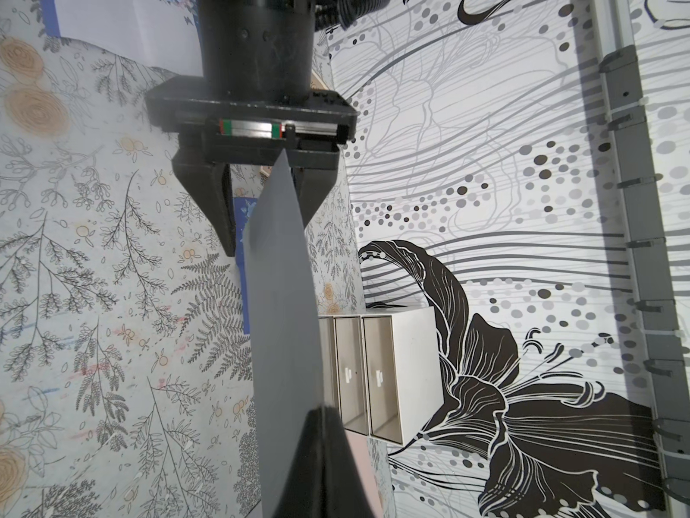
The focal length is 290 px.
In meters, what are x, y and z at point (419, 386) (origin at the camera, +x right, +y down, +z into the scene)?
(0.107, 0.172, 0.432)

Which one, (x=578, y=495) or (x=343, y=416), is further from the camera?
(x=578, y=495)

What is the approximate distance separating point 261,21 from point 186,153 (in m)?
0.066

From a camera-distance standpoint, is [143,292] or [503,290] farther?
[503,290]

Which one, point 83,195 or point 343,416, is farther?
point 343,416

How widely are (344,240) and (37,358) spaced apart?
452mm

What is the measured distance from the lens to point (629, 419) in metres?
0.443

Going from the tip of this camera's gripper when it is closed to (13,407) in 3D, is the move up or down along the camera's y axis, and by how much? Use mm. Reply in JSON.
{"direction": "down", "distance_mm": 51}

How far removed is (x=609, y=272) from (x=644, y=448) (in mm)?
231

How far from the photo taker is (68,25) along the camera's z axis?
24.2cm

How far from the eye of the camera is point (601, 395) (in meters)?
0.458

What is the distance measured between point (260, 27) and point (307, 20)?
2.5 cm

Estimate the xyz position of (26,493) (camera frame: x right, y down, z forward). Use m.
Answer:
(-0.234, 0.161, 0.194)

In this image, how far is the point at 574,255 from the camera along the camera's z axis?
18.19 inches

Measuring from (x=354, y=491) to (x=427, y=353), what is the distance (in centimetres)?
43.6

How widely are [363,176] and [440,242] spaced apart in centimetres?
20.8

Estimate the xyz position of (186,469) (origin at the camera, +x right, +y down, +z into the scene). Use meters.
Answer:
(-0.164, 0.203, 0.287)

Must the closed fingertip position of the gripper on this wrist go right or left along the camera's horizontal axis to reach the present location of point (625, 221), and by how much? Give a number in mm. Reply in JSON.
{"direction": "right", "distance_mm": 361}

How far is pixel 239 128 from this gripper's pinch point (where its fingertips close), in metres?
0.126

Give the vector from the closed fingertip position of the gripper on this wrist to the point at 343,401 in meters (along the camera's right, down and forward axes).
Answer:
(0.004, 0.140, 0.321)

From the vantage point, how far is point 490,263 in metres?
0.523

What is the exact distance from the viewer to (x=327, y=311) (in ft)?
1.664

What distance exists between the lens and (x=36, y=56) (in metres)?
0.225

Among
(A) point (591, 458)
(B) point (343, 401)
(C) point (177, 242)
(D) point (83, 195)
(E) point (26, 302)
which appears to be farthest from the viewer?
(A) point (591, 458)

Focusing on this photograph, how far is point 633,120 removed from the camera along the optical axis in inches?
15.12

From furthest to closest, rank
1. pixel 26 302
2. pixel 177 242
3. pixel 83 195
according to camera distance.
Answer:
pixel 177 242, pixel 83 195, pixel 26 302

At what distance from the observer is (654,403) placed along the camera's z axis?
40.2 centimetres
